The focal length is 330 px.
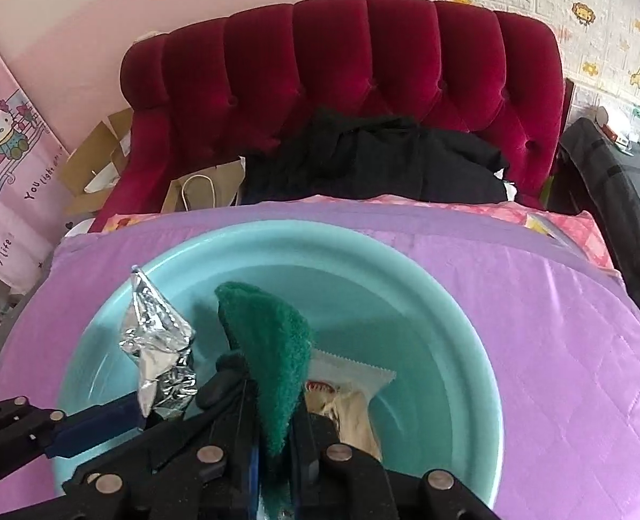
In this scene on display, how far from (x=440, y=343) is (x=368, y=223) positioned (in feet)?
0.59

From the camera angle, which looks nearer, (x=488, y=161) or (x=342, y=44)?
(x=342, y=44)

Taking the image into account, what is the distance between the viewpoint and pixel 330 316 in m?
0.23

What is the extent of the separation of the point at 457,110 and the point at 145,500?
0.90 m

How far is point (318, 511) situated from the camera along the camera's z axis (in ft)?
0.20

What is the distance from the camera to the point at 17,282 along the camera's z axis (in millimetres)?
821

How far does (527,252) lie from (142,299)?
0.33m

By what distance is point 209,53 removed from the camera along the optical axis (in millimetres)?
713

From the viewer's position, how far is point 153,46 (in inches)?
28.11

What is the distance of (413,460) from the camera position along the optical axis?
0.605 ft

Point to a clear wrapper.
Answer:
(352, 377)

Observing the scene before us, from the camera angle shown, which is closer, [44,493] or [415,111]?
[44,493]

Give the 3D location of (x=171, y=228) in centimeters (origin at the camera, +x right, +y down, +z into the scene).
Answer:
(-17.2, -4.1, 35.8)

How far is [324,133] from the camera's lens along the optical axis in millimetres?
624

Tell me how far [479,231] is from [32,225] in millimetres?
1379

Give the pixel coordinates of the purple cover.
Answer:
[561, 361]

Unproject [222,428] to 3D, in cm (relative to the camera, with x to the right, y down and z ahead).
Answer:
(-2.7, 4.8, 8.3)

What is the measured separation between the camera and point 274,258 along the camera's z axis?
22.4cm

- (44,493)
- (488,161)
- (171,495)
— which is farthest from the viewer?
(488,161)
